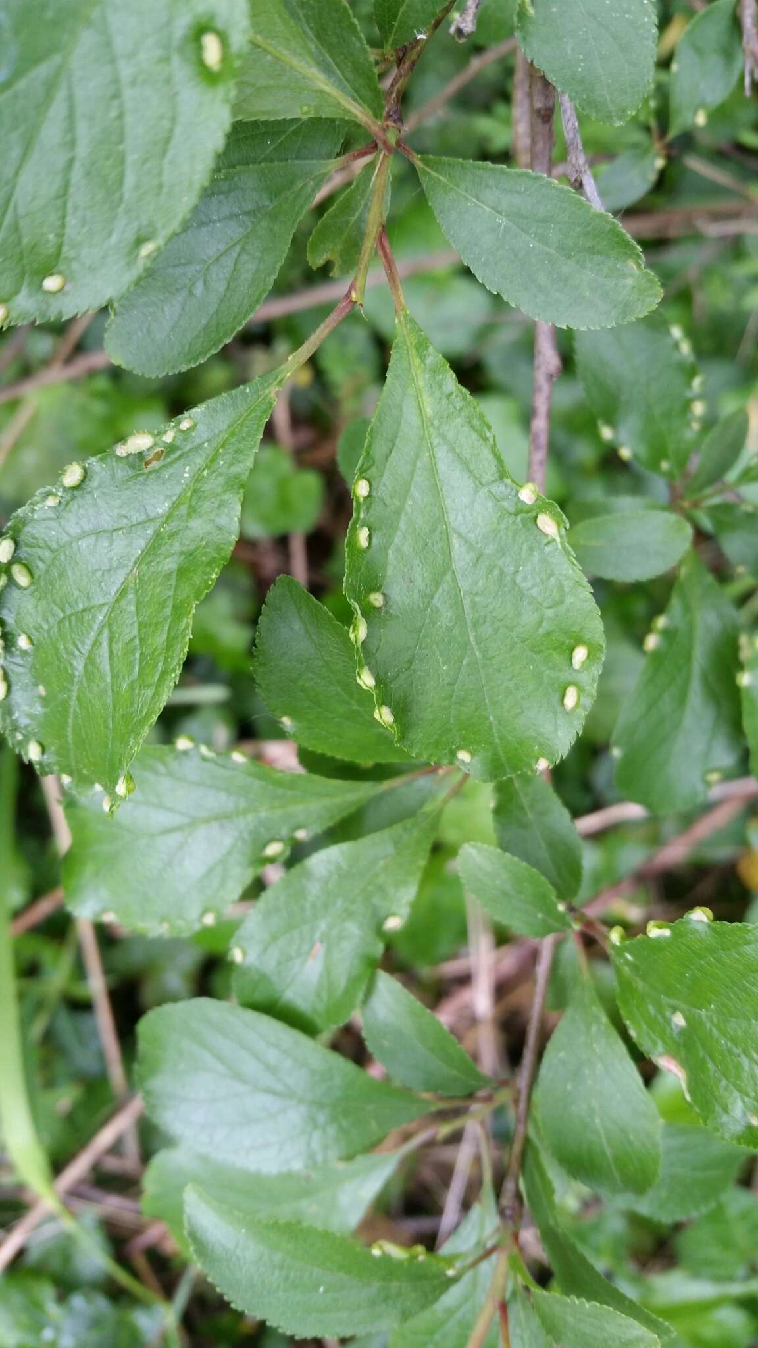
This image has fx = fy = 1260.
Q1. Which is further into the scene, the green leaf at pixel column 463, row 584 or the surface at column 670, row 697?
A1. surface at column 670, row 697

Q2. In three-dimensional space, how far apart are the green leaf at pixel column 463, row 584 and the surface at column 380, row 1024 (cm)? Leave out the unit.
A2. 7.9

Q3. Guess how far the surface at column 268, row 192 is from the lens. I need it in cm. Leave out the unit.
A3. 13.9

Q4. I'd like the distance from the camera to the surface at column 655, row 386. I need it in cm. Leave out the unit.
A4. 19.2

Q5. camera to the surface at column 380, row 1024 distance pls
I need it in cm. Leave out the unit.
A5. 18.4

